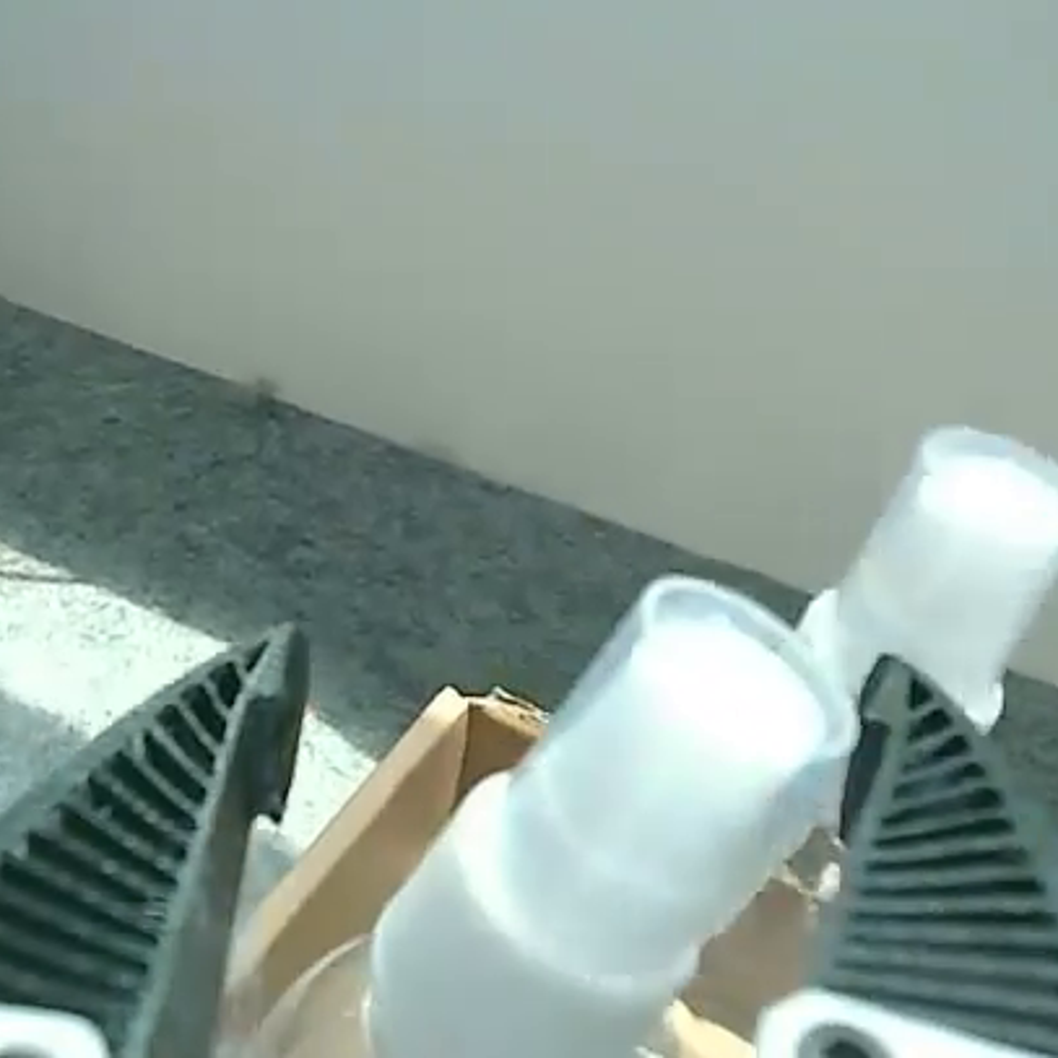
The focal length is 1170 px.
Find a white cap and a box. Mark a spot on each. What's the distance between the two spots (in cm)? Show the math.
White cap: at (986, 523), depth ≈ 11.2 cm
Box: at (466, 739), depth ≈ 22.6 cm
Gap across the image ≈ 6.7 cm
Depth gap = 22.6 − 11.2 = 11.4 cm
Distance = √(gap across the image² + depth gap²) = √(6.7² + 11.4²) = 13.2 cm
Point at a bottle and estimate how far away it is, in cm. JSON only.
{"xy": [547, 929], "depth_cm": 8.6}
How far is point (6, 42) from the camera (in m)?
0.36
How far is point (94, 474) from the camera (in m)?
0.33
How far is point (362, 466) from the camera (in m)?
0.35
